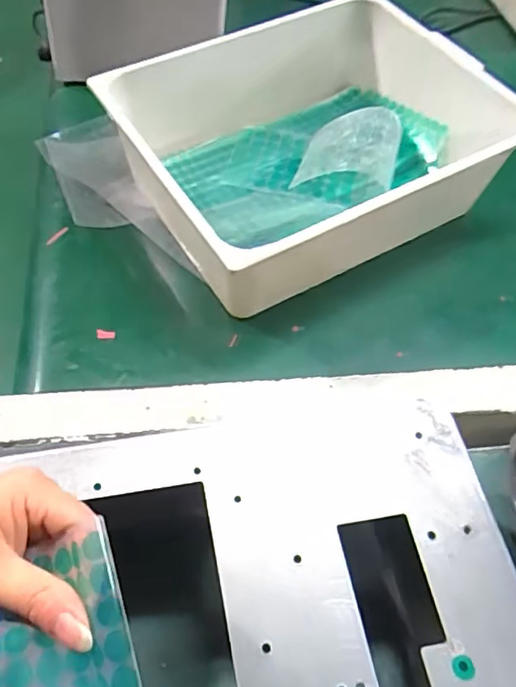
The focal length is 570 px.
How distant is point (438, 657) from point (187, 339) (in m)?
0.336

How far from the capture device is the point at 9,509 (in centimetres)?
23.5

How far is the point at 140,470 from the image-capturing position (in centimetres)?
33.8

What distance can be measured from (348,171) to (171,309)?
0.243 m

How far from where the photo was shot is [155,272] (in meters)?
0.579

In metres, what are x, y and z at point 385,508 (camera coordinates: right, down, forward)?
(0.075, 0.098, 0.339)

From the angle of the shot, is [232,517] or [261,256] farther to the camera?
[261,256]

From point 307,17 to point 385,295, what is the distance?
32.8 cm

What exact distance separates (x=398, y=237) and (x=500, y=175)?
183mm

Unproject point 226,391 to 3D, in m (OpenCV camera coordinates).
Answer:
(-0.029, 0.043, 0.507)

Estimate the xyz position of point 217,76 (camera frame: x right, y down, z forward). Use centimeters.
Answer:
(-4.5, -29.1, 62.4)

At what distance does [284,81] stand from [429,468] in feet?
1.636

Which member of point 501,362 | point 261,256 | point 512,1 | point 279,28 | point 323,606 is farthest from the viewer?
point 512,1

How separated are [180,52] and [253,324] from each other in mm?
286

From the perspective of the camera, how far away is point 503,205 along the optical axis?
67.3cm

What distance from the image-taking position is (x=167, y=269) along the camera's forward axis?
22.87 inches

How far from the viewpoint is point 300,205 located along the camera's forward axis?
0.615 metres

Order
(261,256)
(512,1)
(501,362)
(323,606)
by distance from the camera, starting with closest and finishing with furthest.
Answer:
(323,606)
(261,256)
(501,362)
(512,1)

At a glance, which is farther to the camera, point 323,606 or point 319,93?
point 319,93

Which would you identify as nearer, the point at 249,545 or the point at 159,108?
the point at 249,545

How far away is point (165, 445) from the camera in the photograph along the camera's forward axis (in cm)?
34.8

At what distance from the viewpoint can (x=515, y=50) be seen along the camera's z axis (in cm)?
89.0

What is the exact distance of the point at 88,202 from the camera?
61.7 centimetres
